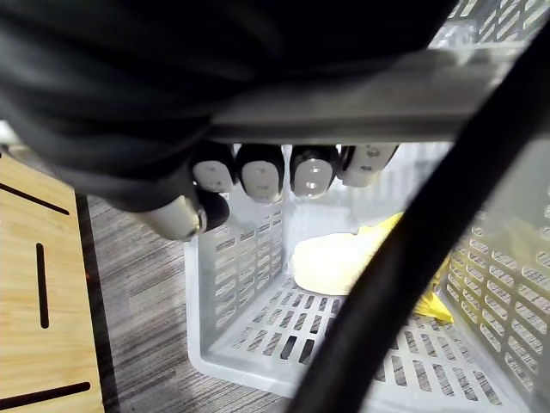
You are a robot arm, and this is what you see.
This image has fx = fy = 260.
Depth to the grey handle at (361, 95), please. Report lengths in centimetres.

About 6.0 cm

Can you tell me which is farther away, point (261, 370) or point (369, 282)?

Point (261, 370)

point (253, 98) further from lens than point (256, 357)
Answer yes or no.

No

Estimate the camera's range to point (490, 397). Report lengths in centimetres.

About 19.5 cm

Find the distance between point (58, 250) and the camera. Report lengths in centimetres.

About 66.5 cm

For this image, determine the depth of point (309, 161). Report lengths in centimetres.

About 8.4 cm

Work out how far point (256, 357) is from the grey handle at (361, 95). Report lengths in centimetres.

About 22.0 cm

